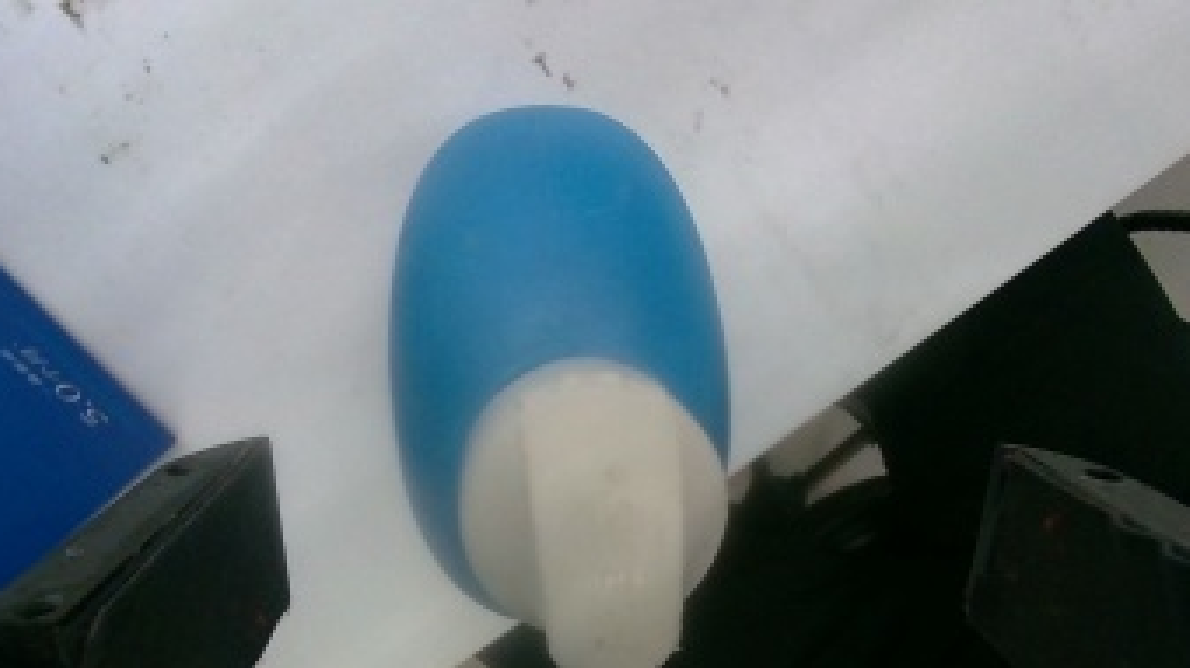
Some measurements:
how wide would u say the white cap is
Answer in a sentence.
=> Measured across, the white cap comes to 34 mm.
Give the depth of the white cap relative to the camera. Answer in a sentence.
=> In this image, the depth of the white cap is roughly 87 mm.
